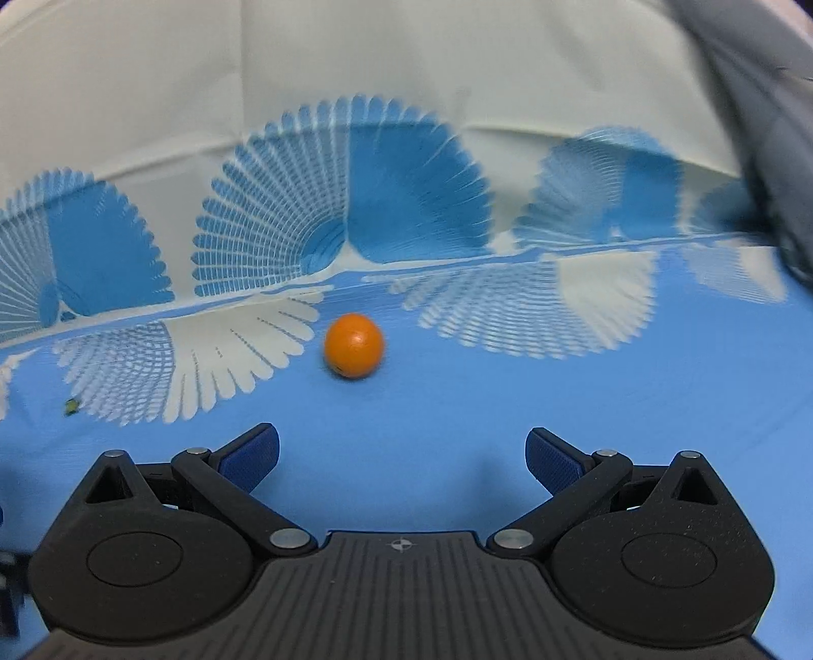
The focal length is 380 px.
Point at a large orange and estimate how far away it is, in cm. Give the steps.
Location: (354, 342)
Opposite edges: (339, 374), (367, 318)
Size in the image = √((367 - 339)² + (374 - 318)²) = 63 px
Real size ≈ 3.7 cm
Depth = focal length × real size / size in the image = 380 × 3.7 / 63 = 22.3 cm
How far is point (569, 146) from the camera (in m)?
0.304
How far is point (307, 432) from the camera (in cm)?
19.8
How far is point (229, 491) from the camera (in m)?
0.071
